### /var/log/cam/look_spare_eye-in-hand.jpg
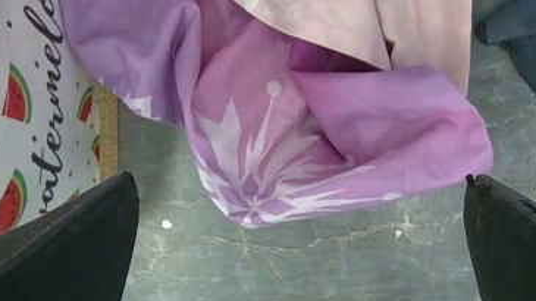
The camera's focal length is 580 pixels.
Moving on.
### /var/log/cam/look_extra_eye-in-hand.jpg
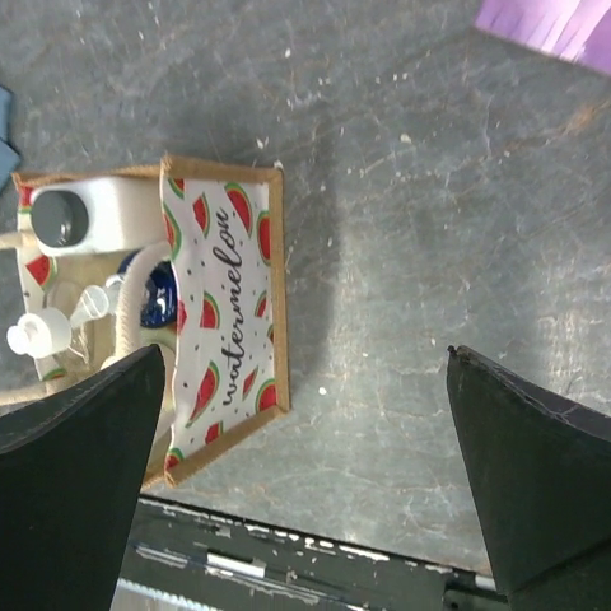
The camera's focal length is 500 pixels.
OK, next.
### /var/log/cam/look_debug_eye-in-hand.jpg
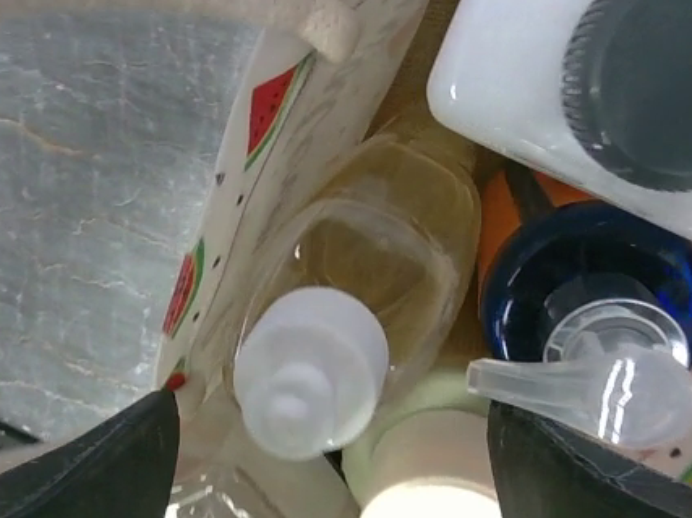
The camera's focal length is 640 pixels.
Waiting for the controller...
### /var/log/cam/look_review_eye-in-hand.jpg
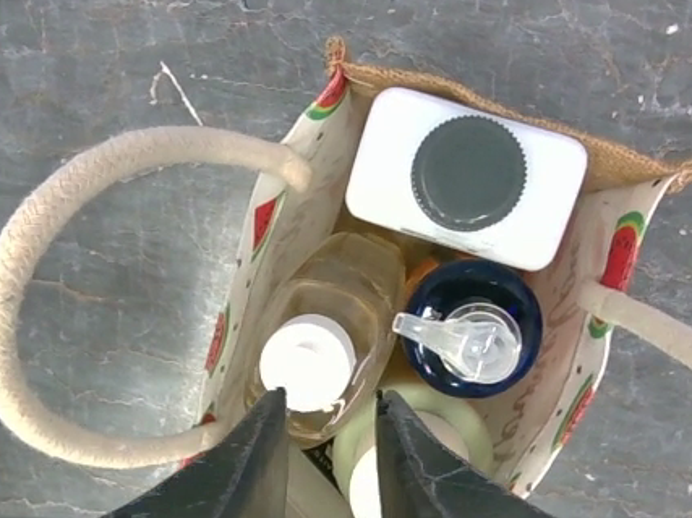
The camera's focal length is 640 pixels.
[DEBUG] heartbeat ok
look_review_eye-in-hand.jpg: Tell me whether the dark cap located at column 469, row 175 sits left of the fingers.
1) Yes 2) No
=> 2)
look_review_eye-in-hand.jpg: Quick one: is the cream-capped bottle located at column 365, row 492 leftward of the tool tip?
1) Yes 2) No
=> 2)
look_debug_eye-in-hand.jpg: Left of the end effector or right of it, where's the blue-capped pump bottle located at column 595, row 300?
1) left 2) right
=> 2)
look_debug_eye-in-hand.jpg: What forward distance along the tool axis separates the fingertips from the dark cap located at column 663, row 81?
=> 0.8 cm
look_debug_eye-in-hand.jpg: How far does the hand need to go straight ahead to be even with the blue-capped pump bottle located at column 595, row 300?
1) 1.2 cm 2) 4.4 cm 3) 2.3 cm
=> 1)
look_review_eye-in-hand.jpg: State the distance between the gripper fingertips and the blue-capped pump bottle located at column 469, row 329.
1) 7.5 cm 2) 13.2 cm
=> 1)
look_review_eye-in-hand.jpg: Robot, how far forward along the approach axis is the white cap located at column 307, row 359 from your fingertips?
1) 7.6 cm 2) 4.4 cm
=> 2)
